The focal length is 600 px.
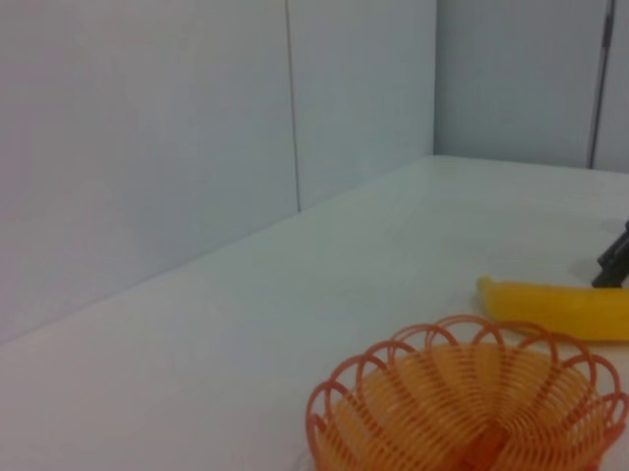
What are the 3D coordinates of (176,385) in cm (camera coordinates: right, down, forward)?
(-8.9, 9.9, 40.6)

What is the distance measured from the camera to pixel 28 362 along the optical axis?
44.8cm

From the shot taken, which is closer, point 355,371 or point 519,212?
point 355,371

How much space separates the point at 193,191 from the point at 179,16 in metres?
0.164

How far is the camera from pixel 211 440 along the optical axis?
351mm

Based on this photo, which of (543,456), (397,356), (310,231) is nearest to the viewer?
(543,456)

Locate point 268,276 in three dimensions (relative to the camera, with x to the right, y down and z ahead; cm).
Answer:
(-3.7, 3.6, 57.0)

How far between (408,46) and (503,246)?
414mm

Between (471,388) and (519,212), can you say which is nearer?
(471,388)

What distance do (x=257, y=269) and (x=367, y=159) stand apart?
33.4 centimetres

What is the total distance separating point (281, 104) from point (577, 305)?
0.394 meters

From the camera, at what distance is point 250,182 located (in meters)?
0.665

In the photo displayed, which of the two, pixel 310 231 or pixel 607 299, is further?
pixel 310 231

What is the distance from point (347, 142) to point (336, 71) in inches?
3.82

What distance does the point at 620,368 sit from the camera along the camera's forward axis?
15.55 inches

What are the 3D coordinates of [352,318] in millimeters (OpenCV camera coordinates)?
(36, 64, 479)

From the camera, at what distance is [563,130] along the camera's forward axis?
902mm

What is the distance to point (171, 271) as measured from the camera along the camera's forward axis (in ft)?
1.949

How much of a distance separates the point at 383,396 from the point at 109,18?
37.5cm

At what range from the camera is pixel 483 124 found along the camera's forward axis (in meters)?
0.973

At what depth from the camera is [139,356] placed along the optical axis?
1.457ft

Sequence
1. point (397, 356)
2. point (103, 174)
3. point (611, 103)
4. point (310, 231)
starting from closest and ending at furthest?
point (397, 356), point (103, 174), point (310, 231), point (611, 103)

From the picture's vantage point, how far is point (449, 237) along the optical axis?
639 mm
